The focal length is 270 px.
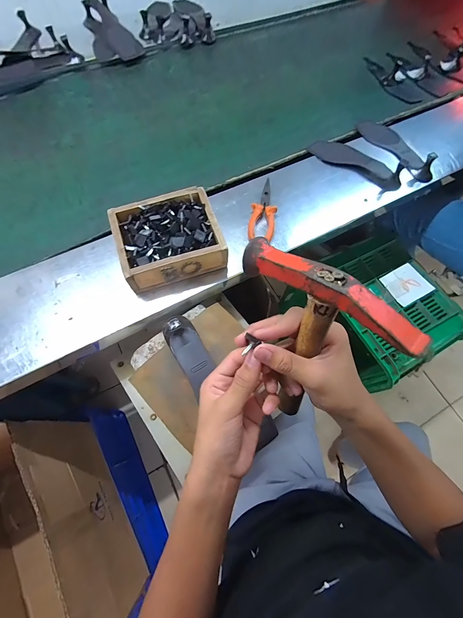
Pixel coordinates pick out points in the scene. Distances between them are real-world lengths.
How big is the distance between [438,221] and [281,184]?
44.9 centimetres

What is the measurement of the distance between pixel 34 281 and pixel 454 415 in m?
1.574

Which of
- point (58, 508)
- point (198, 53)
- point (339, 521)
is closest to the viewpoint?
point (339, 521)

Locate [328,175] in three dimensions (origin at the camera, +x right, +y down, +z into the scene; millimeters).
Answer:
(221, -303, 618)

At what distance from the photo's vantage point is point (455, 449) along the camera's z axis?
3.705 feet

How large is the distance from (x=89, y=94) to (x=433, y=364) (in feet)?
5.306

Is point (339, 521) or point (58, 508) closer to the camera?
point (339, 521)

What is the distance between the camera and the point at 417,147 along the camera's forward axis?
63.8 centimetres

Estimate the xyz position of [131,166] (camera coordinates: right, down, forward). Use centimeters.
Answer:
(-23.4, -33.4, 63.7)

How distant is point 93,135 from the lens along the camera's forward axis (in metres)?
0.677

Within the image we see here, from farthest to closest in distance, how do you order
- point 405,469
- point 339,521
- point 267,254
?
point 339,521, point 405,469, point 267,254

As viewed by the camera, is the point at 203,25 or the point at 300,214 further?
the point at 203,25

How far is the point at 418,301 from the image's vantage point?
2.448ft

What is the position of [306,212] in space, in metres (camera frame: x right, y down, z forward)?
(0.160, -0.207, 0.584)

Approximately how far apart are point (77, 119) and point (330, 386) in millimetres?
870

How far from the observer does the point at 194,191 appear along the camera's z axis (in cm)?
51.1

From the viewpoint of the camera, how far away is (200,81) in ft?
2.495

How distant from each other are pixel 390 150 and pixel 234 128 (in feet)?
1.250

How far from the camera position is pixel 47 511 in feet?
1.607

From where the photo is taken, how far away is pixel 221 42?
33.65 inches

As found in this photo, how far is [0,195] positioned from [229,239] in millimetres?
529

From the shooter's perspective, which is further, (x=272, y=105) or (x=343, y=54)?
(x=343, y=54)

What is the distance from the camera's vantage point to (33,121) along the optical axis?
0.698 m
